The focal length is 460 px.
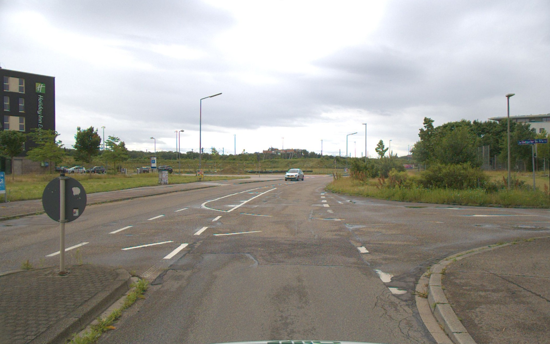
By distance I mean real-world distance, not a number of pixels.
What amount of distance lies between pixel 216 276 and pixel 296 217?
29.1 ft

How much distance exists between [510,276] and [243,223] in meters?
8.54

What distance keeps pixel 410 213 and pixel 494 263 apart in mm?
9929

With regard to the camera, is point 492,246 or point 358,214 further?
point 358,214

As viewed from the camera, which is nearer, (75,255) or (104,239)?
(75,255)

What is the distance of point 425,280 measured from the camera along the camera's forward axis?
683cm

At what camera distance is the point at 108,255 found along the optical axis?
854 cm

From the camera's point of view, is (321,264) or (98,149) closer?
(321,264)

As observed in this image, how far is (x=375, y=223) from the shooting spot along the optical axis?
13842 mm

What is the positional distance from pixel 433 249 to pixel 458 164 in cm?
1793

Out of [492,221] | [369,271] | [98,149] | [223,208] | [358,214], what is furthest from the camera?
[98,149]

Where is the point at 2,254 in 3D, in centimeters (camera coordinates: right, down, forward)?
(-514, 151, 859)

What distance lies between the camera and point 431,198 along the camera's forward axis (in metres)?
24.5

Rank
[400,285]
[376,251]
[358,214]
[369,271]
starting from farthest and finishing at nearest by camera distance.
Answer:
1. [358,214]
2. [376,251]
3. [369,271]
4. [400,285]

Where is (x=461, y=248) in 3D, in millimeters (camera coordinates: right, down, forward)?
(3795, 1581, 9673)

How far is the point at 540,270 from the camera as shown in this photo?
6.83 m

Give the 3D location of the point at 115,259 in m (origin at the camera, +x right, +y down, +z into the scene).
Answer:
(-2.90, 1.53, 8.18)

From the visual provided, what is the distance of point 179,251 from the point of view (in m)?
8.87

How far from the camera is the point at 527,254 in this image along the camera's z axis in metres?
8.55

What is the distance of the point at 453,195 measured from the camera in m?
23.8

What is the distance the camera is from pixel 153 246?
9516mm

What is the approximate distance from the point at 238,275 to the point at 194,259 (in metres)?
1.45

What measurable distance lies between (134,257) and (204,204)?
12.2m
